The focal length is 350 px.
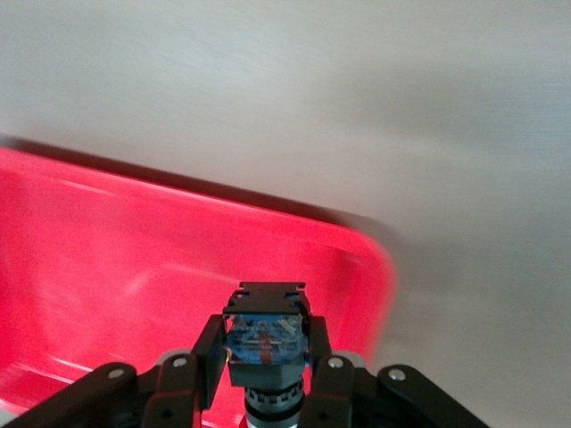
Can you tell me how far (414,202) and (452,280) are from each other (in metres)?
0.06

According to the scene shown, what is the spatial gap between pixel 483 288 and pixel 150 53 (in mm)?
265

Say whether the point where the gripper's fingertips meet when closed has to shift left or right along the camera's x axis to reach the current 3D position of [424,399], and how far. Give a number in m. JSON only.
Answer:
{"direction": "right", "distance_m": 0.049}

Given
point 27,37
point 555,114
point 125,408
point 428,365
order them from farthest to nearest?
point 428,365 → point 27,37 → point 555,114 → point 125,408

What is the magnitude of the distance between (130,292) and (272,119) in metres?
0.19

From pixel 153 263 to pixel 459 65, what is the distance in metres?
0.25

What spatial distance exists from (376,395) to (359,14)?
18.4cm

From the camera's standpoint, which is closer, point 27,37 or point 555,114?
point 555,114

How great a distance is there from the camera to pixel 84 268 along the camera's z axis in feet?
0.94

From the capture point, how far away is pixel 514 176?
20.3cm

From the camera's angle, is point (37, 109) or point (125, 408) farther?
point (37, 109)

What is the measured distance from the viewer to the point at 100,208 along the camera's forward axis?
0.26 m

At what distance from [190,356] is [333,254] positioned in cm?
13.8

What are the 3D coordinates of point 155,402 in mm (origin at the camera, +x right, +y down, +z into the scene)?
(-35, 49, 91)

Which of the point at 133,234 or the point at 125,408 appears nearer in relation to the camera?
the point at 125,408

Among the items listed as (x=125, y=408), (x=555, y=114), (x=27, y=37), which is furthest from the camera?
(x=27, y=37)

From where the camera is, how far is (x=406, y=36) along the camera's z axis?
187mm

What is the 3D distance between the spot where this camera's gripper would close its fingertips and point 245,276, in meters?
0.10

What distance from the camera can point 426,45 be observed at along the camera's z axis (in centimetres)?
18.6

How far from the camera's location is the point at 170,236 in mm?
258

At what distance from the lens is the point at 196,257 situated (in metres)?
0.26

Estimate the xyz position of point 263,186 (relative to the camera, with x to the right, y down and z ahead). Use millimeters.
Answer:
(-17, -21, 232)

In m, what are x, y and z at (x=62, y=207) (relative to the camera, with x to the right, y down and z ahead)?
(-0.175, -0.008, 0.266)

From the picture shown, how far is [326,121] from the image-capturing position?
21.0 cm

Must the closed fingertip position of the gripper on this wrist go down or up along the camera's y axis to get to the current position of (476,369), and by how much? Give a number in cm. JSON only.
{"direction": "down", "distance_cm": 5.1}

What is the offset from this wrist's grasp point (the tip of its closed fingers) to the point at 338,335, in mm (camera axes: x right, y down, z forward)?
(49, 28, 100)

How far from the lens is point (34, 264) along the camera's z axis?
0.961 ft
